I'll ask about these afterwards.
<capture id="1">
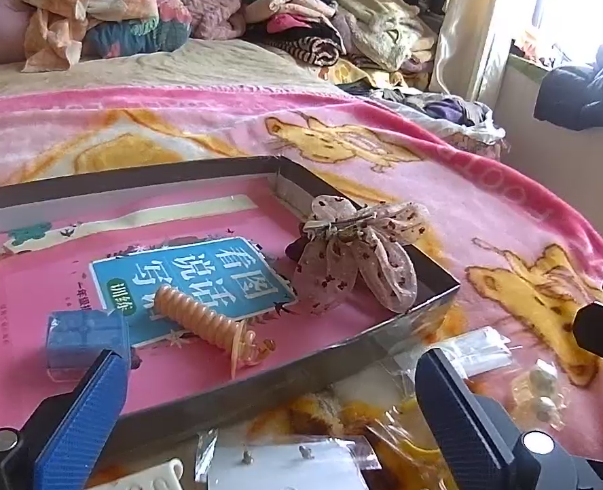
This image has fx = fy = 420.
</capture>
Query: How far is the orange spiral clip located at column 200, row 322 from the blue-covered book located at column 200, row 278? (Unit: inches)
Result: 2.2
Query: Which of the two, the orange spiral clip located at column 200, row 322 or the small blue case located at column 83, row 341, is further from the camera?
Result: orange spiral clip
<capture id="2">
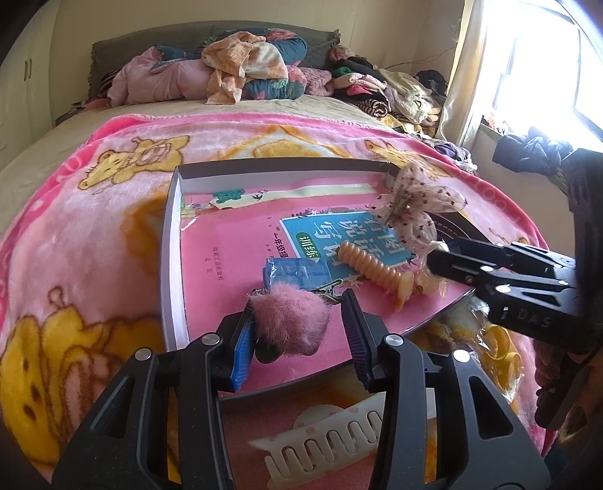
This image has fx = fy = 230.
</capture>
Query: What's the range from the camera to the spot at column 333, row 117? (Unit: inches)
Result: 31.9
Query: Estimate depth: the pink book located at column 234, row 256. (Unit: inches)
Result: 7.1
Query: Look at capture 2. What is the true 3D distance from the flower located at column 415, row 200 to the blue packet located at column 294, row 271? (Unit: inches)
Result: 4.8
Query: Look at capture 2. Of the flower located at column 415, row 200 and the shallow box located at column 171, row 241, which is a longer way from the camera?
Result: flower
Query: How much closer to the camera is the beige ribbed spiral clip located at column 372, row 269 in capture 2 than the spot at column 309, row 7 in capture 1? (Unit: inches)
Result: 53.2
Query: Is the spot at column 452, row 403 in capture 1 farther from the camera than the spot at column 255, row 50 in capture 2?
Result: no
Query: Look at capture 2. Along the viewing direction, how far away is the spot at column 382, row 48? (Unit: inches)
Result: 66.0
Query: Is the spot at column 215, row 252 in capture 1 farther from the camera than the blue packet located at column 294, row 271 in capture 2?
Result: yes
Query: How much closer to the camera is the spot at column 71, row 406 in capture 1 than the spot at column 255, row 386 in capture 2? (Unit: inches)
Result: 1.2
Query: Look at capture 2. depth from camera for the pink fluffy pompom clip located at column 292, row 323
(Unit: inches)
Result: 3.5
